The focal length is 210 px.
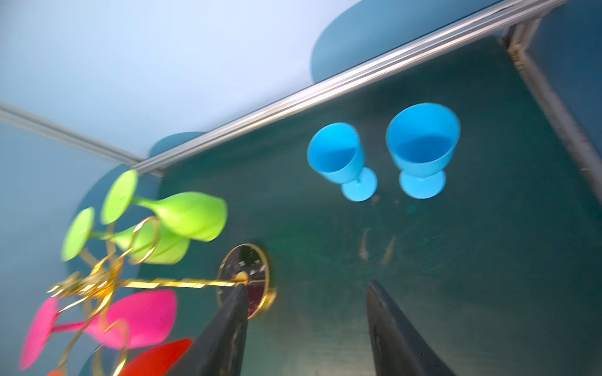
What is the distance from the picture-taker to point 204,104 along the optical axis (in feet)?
1.977

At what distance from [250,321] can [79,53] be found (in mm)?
666

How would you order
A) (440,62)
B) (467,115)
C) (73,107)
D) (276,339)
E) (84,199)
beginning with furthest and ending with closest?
1. (84,199)
2. (73,107)
3. (440,62)
4. (276,339)
5. (467,115)

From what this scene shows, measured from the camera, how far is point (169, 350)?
328 millimetres

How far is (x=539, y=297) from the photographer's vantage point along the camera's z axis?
29.0 cm

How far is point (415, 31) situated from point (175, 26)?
49.8 cm

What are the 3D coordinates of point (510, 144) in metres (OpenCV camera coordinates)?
(0.354, -0.043, 0.360)

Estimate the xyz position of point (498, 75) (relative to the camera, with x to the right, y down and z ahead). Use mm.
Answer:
(376, -175, 405)

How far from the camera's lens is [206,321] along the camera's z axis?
536 millimetres

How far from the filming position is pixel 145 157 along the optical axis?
83.8cm

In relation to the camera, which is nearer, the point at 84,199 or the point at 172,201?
the point at 172,201

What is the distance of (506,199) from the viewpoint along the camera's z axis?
339mm

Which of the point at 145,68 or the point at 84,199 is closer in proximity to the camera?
the point at 145,68

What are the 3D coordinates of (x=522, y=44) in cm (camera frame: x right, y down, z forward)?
(43.7, -23.8, 41.8)

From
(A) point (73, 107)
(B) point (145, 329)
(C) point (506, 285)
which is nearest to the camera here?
(C) point (506, 285)

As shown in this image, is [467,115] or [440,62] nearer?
[467,115]

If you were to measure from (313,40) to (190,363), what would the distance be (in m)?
0.517

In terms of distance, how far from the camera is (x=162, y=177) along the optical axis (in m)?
0.879

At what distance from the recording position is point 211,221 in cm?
40.0

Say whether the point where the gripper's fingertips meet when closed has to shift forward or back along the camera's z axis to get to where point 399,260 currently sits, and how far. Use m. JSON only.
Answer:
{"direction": "forward", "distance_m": 0.288}

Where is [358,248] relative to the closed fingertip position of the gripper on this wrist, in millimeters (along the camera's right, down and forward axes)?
(112, 92, 326)

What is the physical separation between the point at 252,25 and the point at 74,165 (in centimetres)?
75.0

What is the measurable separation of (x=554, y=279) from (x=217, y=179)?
760 millimetres

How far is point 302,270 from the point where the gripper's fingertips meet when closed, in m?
0.396

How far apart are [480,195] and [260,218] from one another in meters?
0.468

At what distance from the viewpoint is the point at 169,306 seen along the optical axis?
400 millimetres

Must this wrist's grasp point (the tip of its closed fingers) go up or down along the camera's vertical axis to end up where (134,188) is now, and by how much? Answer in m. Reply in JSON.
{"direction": "up", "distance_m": 0.029}
